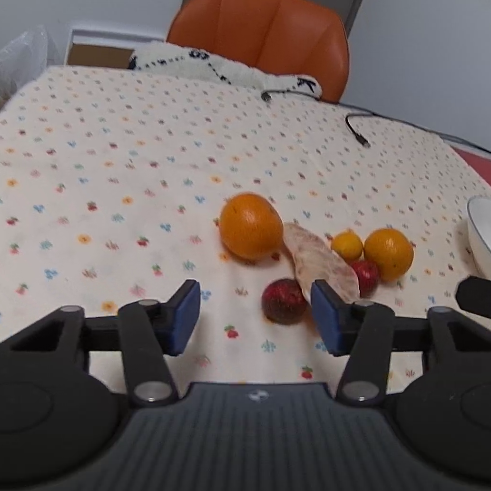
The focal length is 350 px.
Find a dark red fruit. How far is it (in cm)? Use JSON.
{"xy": [283, 301], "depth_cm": 18.7}
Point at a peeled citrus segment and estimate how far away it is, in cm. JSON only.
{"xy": [320, 262], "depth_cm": 20.7}
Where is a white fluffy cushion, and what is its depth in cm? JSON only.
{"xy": [223, 69], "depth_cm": 80.2}
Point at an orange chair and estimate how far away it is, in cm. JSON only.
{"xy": [261, 29], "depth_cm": 87.3}
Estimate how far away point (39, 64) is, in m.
1.155
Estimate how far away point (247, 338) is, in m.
0.179
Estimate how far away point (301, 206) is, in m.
0.296
